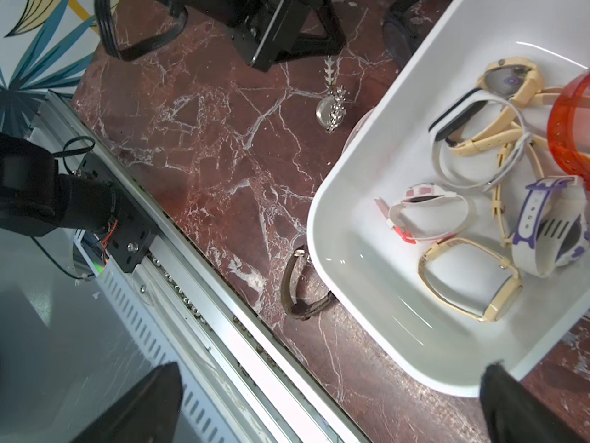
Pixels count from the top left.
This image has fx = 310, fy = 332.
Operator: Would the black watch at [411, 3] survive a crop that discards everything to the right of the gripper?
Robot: no
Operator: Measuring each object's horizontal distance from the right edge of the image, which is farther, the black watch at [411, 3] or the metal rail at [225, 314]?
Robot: the metal rail
